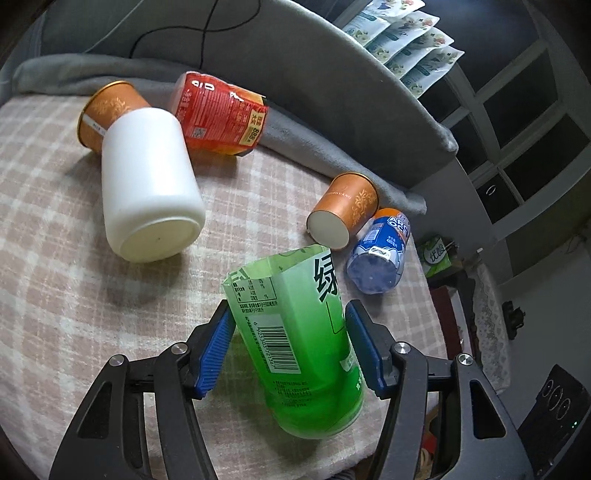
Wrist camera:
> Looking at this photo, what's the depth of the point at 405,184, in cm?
Looks like 44.1 cm.
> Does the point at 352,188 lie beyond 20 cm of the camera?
Yes.
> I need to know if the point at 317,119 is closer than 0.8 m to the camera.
Yes.
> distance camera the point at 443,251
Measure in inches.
The depth is 23.6 in.
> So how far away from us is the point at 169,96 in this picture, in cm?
Its depth is about 19.6 cm.
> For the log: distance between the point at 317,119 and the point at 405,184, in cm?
About 25.3 cm.
